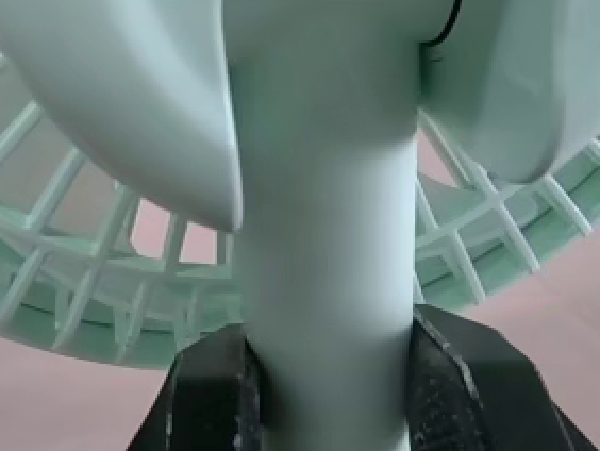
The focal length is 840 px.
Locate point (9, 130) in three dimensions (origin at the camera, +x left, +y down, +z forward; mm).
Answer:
(34, -11, 97)

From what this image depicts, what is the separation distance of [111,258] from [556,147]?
0.194 feet

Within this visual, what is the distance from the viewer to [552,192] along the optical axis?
11.3 centimetres

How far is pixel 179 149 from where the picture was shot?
57 mm

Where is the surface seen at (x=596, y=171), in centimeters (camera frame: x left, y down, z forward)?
(-4.0, -0.7, 11.5)

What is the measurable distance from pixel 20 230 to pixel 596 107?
2.59 inches

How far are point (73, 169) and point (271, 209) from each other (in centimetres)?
3.4

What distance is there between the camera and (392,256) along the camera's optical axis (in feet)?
0.261

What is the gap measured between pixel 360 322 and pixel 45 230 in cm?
4.2

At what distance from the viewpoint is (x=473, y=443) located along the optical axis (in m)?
0.068

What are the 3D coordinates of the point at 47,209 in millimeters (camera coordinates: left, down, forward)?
(30, -2, 98)

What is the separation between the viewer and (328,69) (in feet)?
0.216

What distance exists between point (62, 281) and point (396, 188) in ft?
0.154

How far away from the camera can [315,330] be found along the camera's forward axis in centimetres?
8.1

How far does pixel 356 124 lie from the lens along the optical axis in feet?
0.227

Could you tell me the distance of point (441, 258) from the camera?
0.114m

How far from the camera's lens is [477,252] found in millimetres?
115
